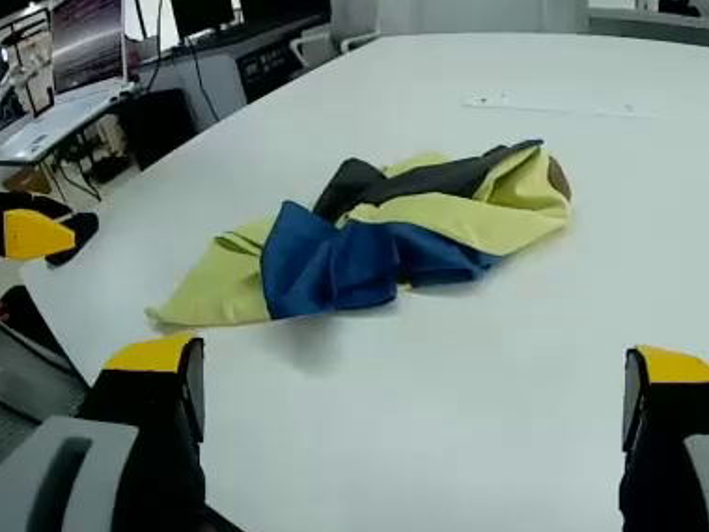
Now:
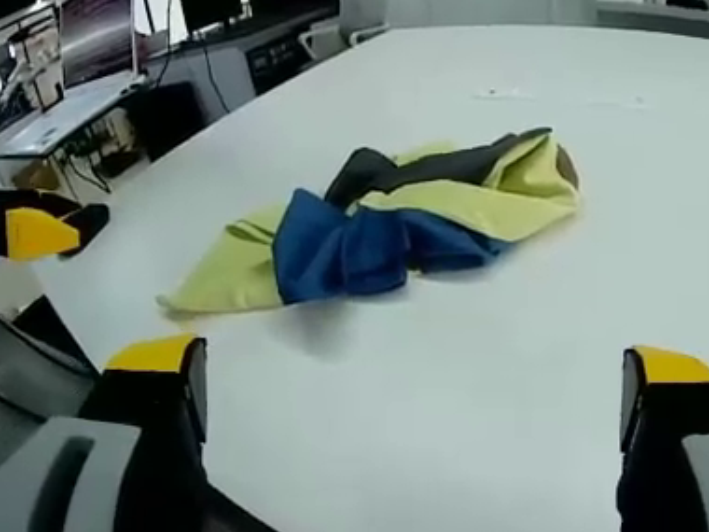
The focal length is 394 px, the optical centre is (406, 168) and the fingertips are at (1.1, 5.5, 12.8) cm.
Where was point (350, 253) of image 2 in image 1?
[338, 267]
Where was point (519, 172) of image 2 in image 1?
[510, 184]
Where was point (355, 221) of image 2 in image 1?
[344, 234]
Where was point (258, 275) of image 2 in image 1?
[247, 287]
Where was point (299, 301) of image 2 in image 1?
[287, 316]
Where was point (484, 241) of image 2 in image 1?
[474, 255]
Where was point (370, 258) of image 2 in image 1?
[359, 272]
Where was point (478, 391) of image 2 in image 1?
[469, 405]
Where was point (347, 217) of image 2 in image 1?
[336, 230]
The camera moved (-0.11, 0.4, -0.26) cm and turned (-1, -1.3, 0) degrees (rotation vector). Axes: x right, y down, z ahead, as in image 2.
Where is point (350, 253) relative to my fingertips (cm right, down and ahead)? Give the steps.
Same point in image 1: (338, 267)
Lens distortion: small
Corrected for the turn = (338, 267) rotated by (1, 1.3, 0) degrees = (347, 259)
Parallax in y = 259 - 253 = 6 px, too small to triangulate
Estimated depth ≈ 28.3 cm
Right of the camera = (x - centre x) * depth / focal length = (350 - 406) * 28.3 / 394 = -4.0 cm
Down from the camera = (y - centre y) * depth / focal length = (253 - 168) * 28.3 / 394 = 6.1 cm
Offset = (right, down, depth) - fingertips = (-4.0, 6.1, 28.3) - (1.1, 5.5, 12.8) = (-5.1, 0.6, 15.5) cm
If I closed now, would that point be between the fingertips? no
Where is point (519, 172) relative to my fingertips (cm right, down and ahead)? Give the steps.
Same point in image 1: (510, 184)
Lens distortion: small
Corrected for the turn = (510, 184) rotated by (1, 1.3, 0) degrees = (520, 177)
Parallax in y = 177 - 172 = 5 px, too small to triangulate
Estimated depth ≈ 32.8 cm
Right of the camera ≈ 9.7 cm
Down from the camera ≈ 0.4 cm
Offset = (right, down, depth) - fingertips = (9.7, 0.4, 32.8) - (1.1, 5.5, 12.8) = (8.6, -5.1, 20.0) cm
If I closed now, would that point be between the fingertips? no
